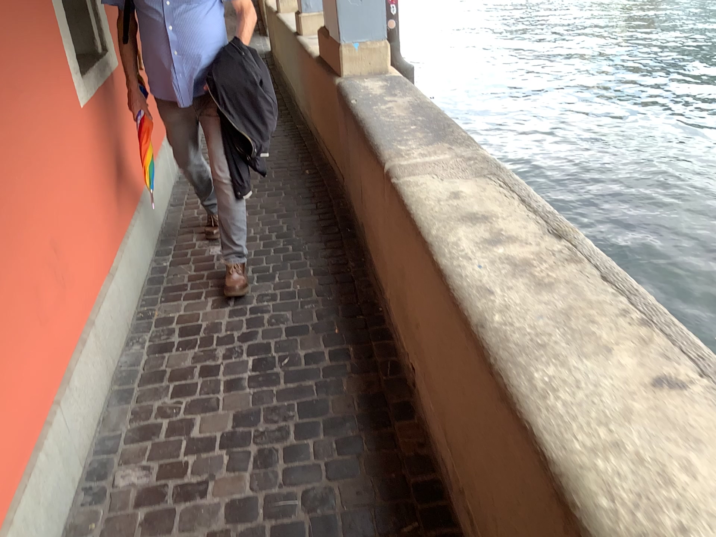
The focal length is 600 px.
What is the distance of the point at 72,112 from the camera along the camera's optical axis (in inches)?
85.8

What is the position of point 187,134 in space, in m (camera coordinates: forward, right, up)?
(2.85, -0.79, 0.64)

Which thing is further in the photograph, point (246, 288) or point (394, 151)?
point (246, 288)

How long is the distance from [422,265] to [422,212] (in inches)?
6.9

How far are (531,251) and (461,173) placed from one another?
23.6 inches

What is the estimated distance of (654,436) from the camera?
97 cm

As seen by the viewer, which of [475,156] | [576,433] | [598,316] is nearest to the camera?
[576,433]

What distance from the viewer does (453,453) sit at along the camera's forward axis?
161 centimetres

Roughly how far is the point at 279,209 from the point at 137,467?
2.02 metres

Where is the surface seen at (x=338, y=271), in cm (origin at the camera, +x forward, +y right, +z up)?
(287, -6, -1)

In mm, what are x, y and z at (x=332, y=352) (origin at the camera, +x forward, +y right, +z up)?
(2289, -73, -321)

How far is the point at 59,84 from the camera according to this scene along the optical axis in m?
2.07

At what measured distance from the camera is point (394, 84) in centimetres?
330

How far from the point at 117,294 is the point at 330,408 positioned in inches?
40.6

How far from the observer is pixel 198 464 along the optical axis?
1828mm

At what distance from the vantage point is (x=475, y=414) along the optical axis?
4.32 feet

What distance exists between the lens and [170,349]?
2.39 m

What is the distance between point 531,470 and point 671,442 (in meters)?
0.22

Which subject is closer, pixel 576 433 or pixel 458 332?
pixel 576 433

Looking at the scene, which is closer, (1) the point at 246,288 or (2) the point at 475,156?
(2) the point at 475,156

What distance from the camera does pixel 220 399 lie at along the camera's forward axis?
209cm

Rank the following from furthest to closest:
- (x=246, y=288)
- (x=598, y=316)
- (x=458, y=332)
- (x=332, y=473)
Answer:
(x=246, y=288) > (x=332, y=473) > (x=458, y=332) > (x=598, y=316)

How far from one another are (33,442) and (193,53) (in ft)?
5.39
